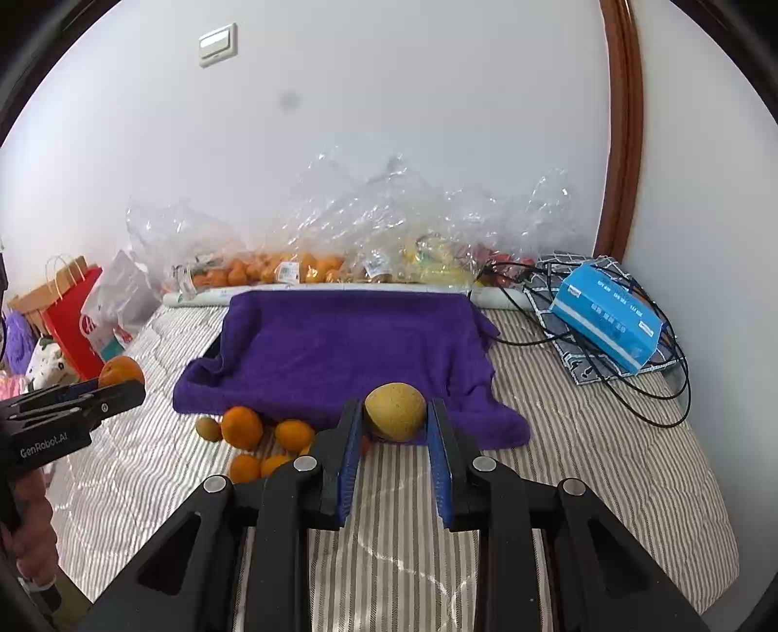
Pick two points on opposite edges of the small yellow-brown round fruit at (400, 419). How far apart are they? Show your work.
Real size ≈ 2.5 cm
Endpoints: (387, 384), (408, 441)
Apparent size = √((408 − 387)² + (441 − 384)²) = 61 px
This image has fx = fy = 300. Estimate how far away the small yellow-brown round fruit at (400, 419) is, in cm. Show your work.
Distance from the camera = focal length × real size / apparent size = 300 × 2.5 / 61 = 12.3 cm
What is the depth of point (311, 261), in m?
0.504
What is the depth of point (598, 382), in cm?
31.2
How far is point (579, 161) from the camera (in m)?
0.444
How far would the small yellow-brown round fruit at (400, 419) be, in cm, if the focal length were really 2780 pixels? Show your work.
Distance from the camera = focal length × real size / apparent size = 2780 × 2.5 / 61 = 113.9 cm
